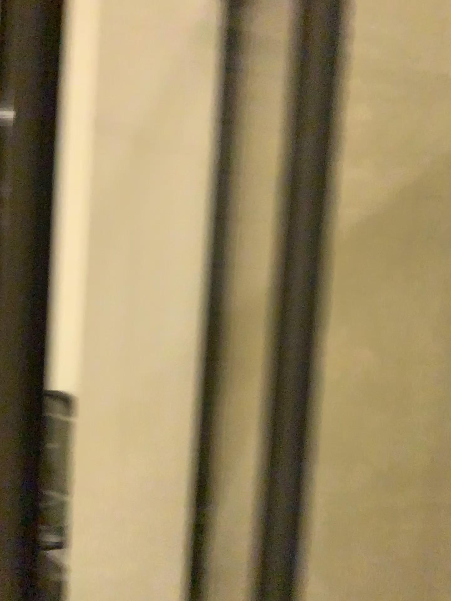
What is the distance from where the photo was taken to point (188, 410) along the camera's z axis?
1353 millimetres

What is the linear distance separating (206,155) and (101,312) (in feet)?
1.85

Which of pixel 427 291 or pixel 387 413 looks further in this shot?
pixel 387 413

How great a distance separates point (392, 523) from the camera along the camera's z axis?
0.92m

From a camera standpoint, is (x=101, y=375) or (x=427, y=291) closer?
(x=427, y=291)

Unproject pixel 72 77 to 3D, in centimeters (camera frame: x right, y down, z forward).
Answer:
(-70, -101, 229)

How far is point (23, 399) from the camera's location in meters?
0.72

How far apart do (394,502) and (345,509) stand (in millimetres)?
96

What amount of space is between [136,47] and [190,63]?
0.23m

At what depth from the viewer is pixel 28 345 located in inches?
28.0

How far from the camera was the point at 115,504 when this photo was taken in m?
1.59

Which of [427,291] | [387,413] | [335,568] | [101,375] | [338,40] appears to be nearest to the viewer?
[338,40]

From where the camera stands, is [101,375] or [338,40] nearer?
[338,40]

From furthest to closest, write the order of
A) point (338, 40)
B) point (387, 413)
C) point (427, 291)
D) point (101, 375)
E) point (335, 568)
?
point (101, 375), point (335, 568), point (387, 413), point (427, 291), point (338, 40)

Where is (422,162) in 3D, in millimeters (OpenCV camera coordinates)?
(315, -219, 807)

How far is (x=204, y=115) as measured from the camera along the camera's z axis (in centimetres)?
138

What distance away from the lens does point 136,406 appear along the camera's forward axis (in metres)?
1.48

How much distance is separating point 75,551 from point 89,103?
1.82 m

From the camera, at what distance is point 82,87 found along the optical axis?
228 cm

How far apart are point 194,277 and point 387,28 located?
0.75 metres

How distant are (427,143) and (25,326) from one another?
0.67m

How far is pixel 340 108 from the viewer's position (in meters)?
0.72

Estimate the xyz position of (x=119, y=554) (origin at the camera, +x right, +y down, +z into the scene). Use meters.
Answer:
(-0.32, 0.76, 1.50)
